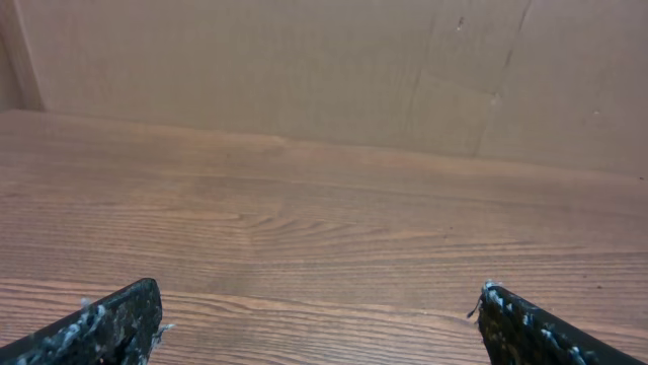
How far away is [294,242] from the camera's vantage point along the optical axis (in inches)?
14.44

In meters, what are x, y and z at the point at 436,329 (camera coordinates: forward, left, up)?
(0.289, -0.099, -0.129)

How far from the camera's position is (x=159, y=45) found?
0.549 m

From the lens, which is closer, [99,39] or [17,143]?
[17,143]

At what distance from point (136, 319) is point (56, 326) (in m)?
0.020

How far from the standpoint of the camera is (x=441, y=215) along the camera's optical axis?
44.7cm

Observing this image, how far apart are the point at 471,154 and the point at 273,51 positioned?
414 mm

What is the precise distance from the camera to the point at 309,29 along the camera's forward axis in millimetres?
538

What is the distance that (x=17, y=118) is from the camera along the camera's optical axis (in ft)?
1.858

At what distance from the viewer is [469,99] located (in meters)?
0.588

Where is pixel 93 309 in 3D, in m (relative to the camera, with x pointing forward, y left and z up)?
(0.071, 0.051, -0.028)

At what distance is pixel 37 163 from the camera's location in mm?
448

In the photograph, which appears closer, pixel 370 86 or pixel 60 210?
pixel 60 210

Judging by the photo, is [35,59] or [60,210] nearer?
[60,210]

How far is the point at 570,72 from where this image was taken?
56.5 centimetres

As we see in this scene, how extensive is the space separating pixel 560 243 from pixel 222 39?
0.584 metres

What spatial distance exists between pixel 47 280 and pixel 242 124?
1.277ft

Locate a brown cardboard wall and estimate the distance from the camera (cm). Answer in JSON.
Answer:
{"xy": [324, 70], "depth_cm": 56.7}
